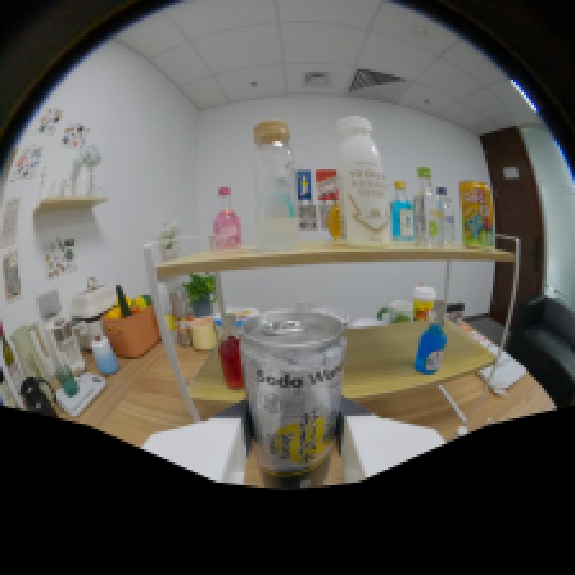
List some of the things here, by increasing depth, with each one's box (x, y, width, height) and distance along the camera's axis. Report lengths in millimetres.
- white milk bottle: [339, 116, 51, 130], 190 mm
- clear bottle with green cap: [413, 167, 31, 79], 200 mm
- glass bottle with cork: [252, 118, 48, 134], 206 mm
- blue bottle: [416, 303, 31, 72], 236 mm
- red bottle: [218, 326, 26, 64], 250 mm
- blue bottle: [390, 180, 26, 61], 296 mm
- pink bottle: [213, 187, 28, 62], 316 mm
- blue bottle: [92, 336, 26, 39], 475 mm
- brown basket: [103, 305, 56, 54], 578 mm
- green glass cup: [377, 300, 36, 23], 656 mm
- green potted plant: [182, 275, 36, 43], 1380 mm

